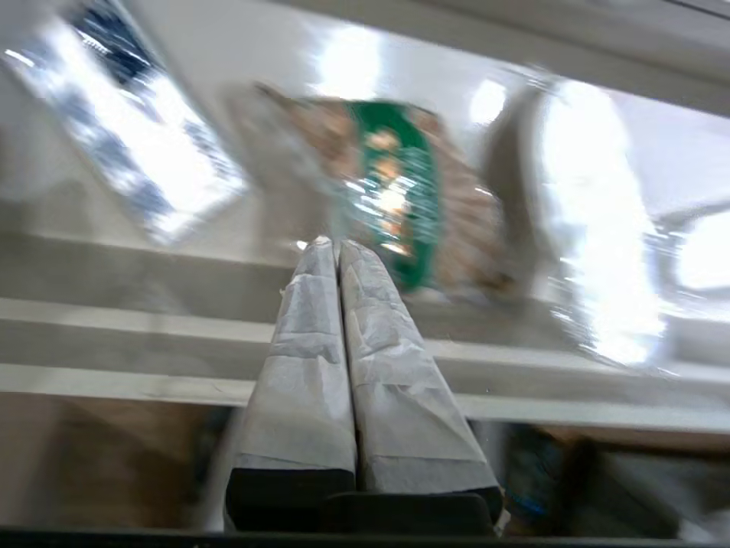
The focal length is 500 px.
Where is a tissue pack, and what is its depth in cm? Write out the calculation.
Pixel: (130, 153)
Opposite edges: (83, 152), (176, 85)
Apparent size = √((176 - 83)² + (152 - 85)²) = 115 px
Actual size ≈ 9.4 cm
Distance from the camera = focal length × actual size / apparent size = 500 × 9.4 / 115 = 40.9 cm
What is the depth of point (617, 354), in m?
0.426
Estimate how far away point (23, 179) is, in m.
0.441
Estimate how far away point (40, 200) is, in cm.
45.1
